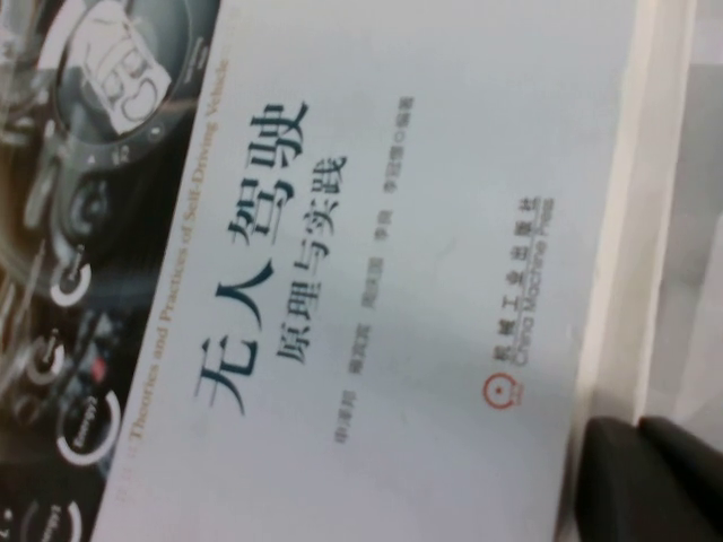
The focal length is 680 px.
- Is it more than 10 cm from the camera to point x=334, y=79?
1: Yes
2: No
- 1: Yes
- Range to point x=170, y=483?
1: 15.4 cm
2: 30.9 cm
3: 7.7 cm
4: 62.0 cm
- 1: 15.4 cm
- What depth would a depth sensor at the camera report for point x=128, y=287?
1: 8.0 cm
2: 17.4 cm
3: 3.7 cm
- 2: 17.4 cm
